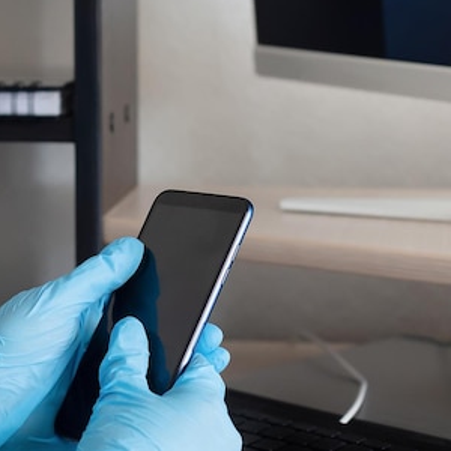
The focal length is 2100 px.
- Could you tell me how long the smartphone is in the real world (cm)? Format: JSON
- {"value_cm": 14.5}
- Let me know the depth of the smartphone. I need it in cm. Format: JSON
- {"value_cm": 106.4}
